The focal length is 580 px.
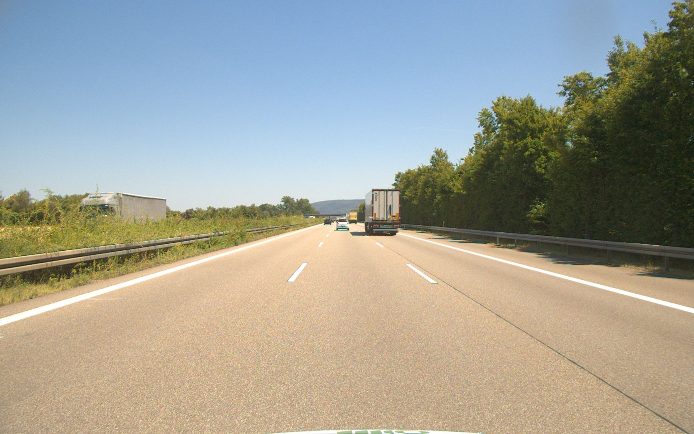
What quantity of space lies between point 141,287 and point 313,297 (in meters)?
4.11

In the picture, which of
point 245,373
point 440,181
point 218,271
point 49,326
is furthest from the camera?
point 440,181

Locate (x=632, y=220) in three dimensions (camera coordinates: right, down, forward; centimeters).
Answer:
(1207, 29, 2518)

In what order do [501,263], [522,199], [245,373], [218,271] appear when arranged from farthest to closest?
[522,199] → [501,263] → [218,271] → [245,373]

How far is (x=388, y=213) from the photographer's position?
171ft

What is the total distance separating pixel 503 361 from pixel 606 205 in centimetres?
2399

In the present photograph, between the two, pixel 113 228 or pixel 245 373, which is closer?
pixel 245 373

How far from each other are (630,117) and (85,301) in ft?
71.7

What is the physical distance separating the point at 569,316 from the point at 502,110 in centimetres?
3824

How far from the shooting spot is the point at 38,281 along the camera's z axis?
13268 mm

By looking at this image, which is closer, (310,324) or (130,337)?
(130,337)

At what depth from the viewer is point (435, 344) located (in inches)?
277

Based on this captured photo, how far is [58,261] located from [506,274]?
37.0ft

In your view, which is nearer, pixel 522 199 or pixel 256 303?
pixel 256 303

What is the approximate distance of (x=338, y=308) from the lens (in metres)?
9.95

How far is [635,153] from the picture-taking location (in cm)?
2382

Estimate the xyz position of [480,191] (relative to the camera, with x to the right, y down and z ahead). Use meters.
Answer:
(11.07, -1.79, 50.57)

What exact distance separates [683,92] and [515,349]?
717 inches

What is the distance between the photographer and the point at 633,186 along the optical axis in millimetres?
24622

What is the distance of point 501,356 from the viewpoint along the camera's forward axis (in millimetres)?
6566

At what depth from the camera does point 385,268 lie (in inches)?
700

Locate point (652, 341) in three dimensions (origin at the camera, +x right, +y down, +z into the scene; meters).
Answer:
(3.83, 1.55, 7.45)

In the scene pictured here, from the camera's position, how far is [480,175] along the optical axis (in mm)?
48884
